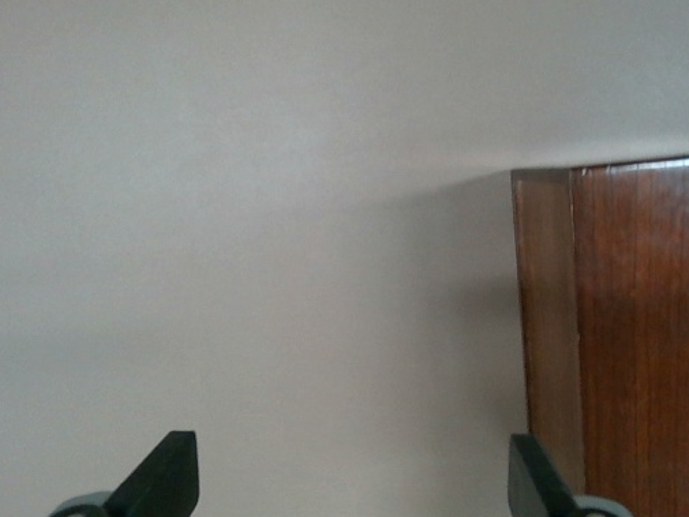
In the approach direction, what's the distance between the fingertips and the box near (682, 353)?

188 mm

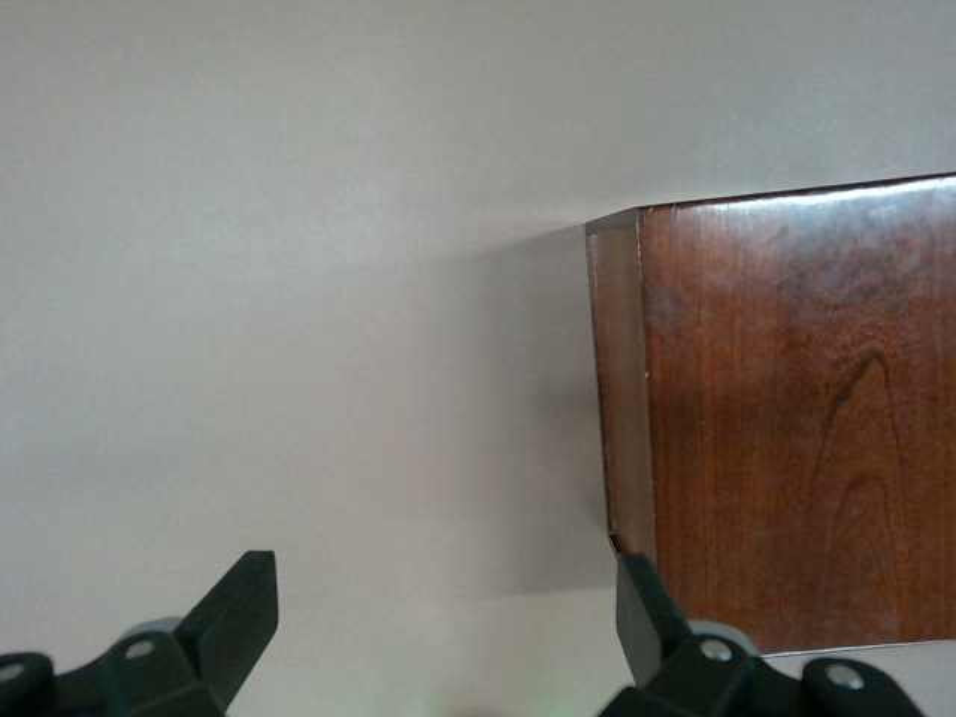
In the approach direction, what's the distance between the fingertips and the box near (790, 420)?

242 mm

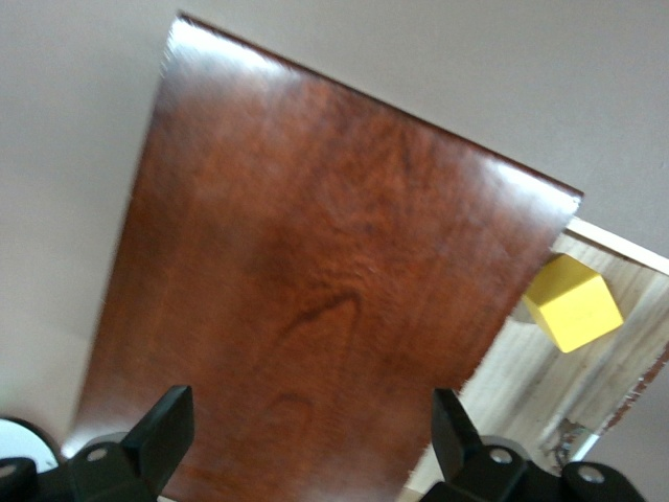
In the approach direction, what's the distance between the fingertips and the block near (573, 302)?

136 mm

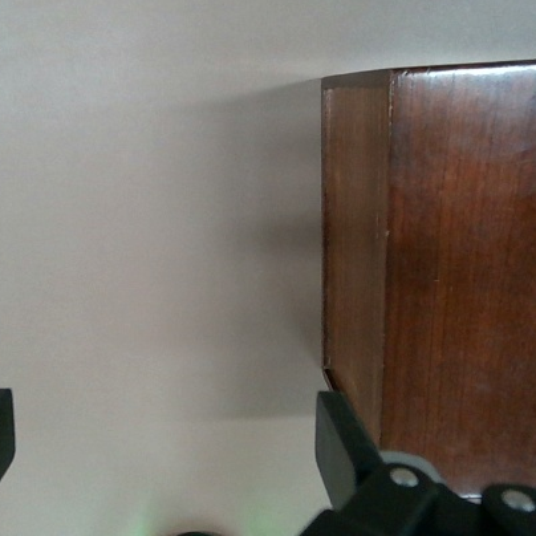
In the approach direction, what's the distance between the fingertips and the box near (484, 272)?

209 mm

